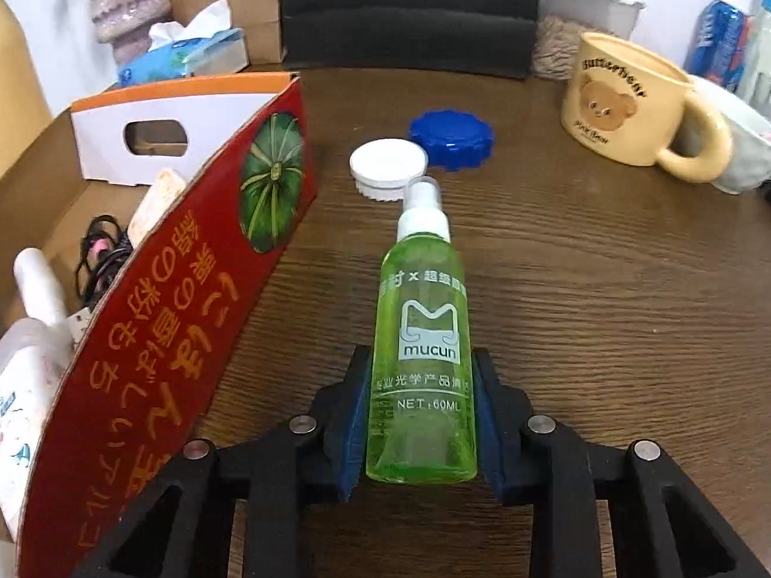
Operator: what is distance of the white lid located at (387, 167) to the camera
Robot: approx. 7.1 inches
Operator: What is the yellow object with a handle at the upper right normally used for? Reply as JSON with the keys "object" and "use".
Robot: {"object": "mug", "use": "holding drinks"}
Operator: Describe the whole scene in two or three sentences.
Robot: A black two-fingered gripper holds a small bottle of green liquid over a dark brown wood-grain tabletop. To the left is an open red cardboard box with Japanese writing, holding a dark cable and other items. Two round caps, one white and one blue, lie beyond the bottle, and a yellow mug with a bear on it stands at the upper right.
Operator: Looking at the white lid located at (387, 167), how wide is it?
Robot: approx. 1.5 inches
Operator: In this picture, how far from the camera is the yellow bear mug located at (627, 112)?
Robot: approx. 7.8 inches
Operator: Looking at the picture, what's the actual width of the blue lid located at (452, 137)?
Robot: approx. 2.1 inches
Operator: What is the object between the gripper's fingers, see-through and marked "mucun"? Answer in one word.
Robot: Bottle
